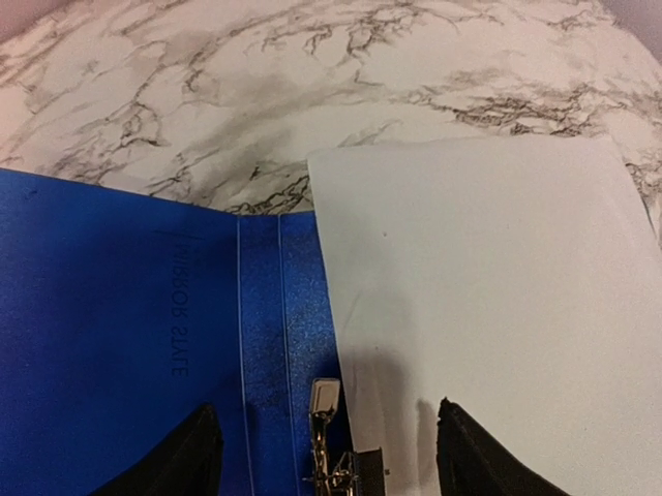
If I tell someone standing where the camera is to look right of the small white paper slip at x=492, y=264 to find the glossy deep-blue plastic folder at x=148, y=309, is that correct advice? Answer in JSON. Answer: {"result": "no"}
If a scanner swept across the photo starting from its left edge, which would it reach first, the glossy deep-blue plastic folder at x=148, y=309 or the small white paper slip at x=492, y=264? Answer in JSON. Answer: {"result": "the glossy deep-blue plastic folder"}
